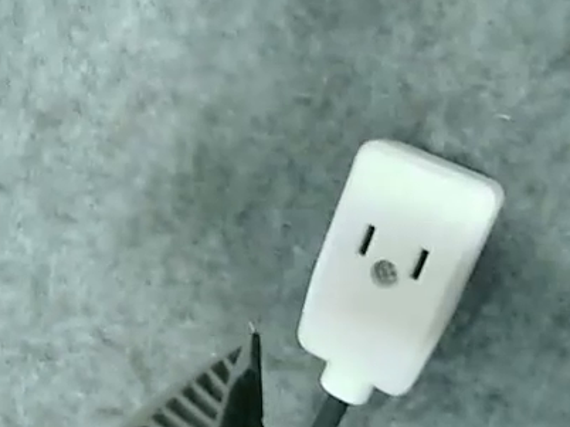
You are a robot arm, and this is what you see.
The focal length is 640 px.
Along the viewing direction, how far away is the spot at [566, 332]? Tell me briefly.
The camera is separated from the spot at [566, 332] by 14.0cm.
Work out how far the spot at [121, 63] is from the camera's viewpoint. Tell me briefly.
From the viewpoint of this photo, the spot at [121, 63] is 18.3cm away.
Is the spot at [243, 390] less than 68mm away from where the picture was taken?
No
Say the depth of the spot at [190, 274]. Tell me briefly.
Relative to the camera, the spot at [190, 274] sits at a depth of 17.6cm.
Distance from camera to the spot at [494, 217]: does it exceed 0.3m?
No
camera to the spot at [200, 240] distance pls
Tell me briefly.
Looking through the camera, the spot at [200, 240] is about 17.5cm away.
